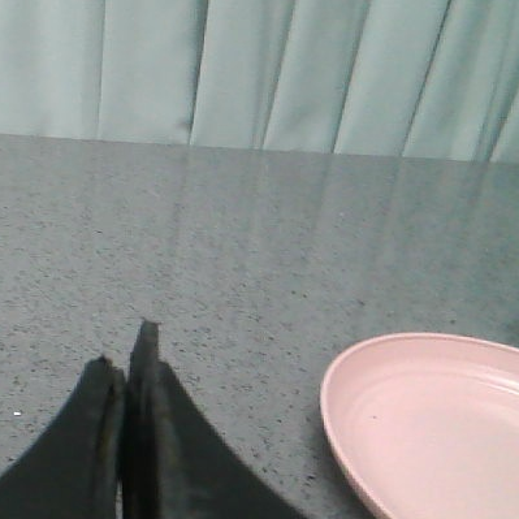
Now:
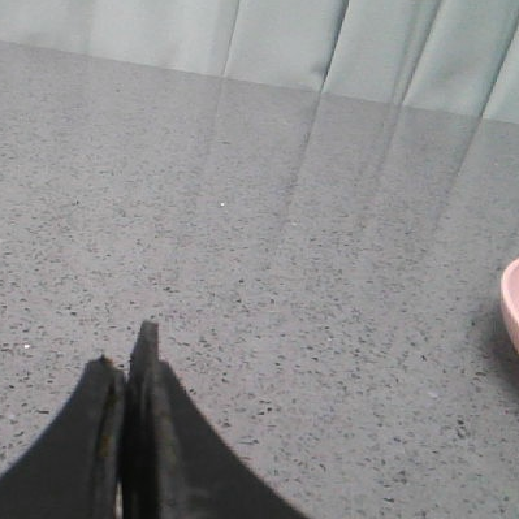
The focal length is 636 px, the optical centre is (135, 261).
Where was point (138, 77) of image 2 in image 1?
[13, 153]
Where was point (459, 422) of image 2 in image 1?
out of view
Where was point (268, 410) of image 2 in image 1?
out of view
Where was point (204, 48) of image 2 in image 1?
[75, 114]
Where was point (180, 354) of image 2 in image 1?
hidden
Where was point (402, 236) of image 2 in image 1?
[252, 320]
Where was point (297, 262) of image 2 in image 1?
hidden
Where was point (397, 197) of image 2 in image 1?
[251, 270]
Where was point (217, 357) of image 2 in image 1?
hidden
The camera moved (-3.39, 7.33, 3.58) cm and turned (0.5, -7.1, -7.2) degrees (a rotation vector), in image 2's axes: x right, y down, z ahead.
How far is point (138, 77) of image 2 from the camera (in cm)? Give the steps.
Match in image 1: (13, 153)
Lens distortion: small
Without the rotation = (13, 153) rotated by (-0.5, 7.1, 7.2) degrees = (107, 151)
Parallax in y = 151 - 77 = 74 px
Pixels from centre = 151 - 261 = -110 px
Depth = (focal length · move down - pixels from centre · move ahead) / parallax = (636 · 7.33 - (-110) · 3.58) / 74 = (4661.88 - (-393.8)) / 74 = 5055.68 / 74 = 68.3 cm
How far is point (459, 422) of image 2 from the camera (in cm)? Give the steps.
Match in image 1: out of view, so can't triangulate
Depth ≈ 23.9 cm
